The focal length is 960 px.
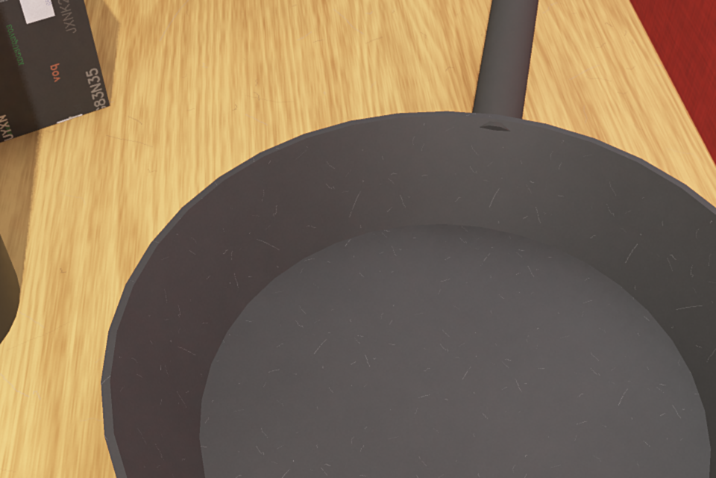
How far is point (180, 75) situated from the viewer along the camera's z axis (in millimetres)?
497

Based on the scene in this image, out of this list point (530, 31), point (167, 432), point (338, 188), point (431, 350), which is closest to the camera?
point (167, 432)

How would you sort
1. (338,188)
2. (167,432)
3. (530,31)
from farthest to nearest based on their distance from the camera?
(530,31) → (338,188) → (167,432)

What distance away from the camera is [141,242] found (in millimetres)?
417

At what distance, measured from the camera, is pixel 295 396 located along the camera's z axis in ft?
1.172

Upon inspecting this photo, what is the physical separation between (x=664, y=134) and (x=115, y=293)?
0.878 ft

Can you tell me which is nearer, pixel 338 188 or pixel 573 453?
pixel 573 453

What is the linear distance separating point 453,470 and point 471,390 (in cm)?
3.5

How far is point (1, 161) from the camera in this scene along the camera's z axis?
1.485 ft

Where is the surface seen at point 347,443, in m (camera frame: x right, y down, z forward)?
(-0.004, 0.073, 0.344)

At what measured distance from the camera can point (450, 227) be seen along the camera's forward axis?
0.417 meters

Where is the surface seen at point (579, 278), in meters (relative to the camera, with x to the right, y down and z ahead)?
(0.092, 0.017, 0.396)

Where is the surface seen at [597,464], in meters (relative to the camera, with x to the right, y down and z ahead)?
(0.085, 0.080, 0.338)

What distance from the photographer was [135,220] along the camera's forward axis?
0.426 metres

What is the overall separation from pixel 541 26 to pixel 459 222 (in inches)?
6.45

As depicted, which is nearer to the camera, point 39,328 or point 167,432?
point 167,432

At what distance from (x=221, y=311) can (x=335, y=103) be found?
14.9 cm

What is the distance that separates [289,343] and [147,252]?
0.066 meters

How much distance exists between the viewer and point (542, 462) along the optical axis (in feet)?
1.110

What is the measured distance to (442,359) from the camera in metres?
0.369

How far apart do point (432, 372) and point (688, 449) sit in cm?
9.6

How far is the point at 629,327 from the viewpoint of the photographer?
0.379 m

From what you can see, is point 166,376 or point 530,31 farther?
point 530,31
